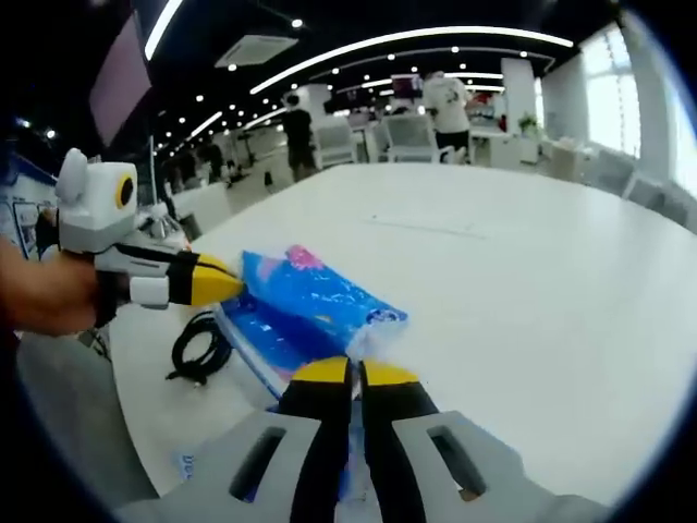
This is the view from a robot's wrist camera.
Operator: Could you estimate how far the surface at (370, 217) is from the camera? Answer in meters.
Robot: 0.499 m.
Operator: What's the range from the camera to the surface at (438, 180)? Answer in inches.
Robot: 26.8 in.
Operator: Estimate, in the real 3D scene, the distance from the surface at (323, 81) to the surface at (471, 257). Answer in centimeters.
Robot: 601.5 cm.
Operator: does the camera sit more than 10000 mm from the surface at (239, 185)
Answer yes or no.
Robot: No.
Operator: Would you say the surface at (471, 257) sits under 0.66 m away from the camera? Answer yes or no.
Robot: Yes.
